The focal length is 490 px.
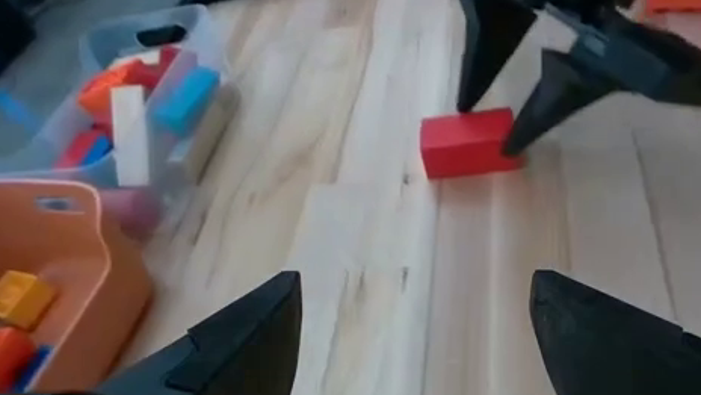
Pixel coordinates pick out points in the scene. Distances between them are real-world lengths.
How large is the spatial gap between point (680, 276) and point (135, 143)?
14.29 inches

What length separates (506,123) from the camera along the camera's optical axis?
306mm

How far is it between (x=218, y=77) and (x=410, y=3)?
20.6cm

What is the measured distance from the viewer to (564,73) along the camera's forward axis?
243 mm

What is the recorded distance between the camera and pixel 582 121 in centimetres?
32.7

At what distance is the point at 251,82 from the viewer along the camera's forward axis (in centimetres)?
48.1

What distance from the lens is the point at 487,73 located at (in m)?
0.310

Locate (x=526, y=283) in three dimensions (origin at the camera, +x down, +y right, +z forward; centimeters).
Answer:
(4.7, 9.7, 26.4)

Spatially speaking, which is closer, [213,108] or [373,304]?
[373,304]

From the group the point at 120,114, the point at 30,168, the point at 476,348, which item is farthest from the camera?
the point at 30,168

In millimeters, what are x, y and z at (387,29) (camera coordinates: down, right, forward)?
(-161, 36, 474)

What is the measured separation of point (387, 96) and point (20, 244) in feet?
0.979

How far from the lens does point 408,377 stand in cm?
24.9

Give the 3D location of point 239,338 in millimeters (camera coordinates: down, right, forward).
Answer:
(21, -17, 73)

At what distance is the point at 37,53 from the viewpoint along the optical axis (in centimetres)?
306.8

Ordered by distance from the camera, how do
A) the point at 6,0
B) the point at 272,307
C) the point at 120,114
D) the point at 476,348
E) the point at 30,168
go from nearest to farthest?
the point at 272,307 < the point at 476,348 < the point at 120,114 < the point at 30,168 < the point at 6,0

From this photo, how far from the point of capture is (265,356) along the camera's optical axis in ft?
0.262

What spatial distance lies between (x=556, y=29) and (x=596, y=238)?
212mm

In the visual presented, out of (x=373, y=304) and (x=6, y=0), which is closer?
(x=373, y=304)

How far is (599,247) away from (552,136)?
3.63 inches

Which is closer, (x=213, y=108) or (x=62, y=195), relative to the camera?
(x=62, y=195)

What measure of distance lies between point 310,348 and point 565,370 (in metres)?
0.205

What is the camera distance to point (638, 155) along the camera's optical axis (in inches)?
11.69
